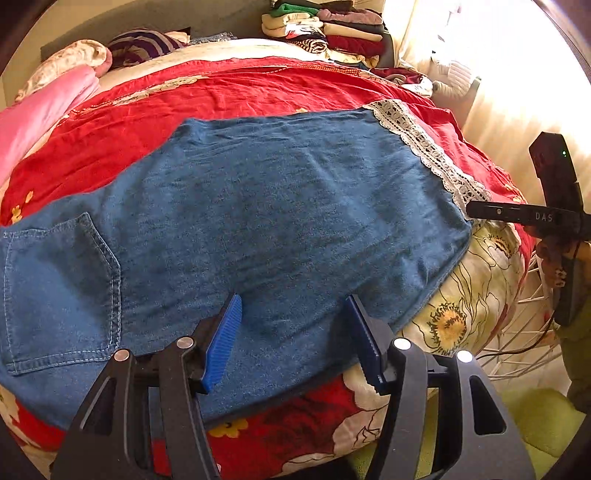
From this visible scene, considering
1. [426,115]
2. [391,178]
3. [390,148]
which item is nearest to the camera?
[391,178]

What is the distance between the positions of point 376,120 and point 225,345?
0.906 feet

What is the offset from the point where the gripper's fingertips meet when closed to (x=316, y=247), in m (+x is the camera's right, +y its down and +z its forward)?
(0.014, -0.032, 0.002)

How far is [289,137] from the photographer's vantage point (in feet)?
0.610

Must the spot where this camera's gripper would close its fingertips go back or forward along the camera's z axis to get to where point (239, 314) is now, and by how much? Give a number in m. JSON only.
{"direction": "back", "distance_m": 0.025}

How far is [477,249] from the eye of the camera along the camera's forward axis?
0.168 meters

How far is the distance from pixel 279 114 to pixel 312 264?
0.211 m

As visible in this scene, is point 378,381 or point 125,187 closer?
point 378,381

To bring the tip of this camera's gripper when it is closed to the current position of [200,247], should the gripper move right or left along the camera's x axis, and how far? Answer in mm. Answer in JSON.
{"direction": "left", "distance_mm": 52}

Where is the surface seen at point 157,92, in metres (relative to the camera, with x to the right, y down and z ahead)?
(-0.241, -0.268, 0.282)

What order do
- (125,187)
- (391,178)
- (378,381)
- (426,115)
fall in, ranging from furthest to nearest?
(426,115)
(391,178)
(125,187)
(378,381)

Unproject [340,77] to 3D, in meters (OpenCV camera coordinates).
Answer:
(0.098, -0.340, 0.367)

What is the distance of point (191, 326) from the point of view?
100mm

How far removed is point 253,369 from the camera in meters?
0.094

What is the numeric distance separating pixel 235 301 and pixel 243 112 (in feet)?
0.773

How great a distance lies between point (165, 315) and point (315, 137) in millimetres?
187

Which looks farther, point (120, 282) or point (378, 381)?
point (120, 282)

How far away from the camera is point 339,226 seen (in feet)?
0.468

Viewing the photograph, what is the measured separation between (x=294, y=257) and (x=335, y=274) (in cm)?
2.5

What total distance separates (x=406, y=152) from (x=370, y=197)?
10.3 cm

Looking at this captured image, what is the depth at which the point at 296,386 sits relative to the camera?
0.310ft

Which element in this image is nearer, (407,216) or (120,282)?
(120,282)

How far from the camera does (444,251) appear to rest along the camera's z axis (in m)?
0.150

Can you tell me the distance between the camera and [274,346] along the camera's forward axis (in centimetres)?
10.2

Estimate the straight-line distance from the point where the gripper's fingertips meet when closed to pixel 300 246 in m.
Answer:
0.033

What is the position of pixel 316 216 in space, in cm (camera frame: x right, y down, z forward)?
(1.5, -1.7, 14.4)

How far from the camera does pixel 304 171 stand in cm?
16.4
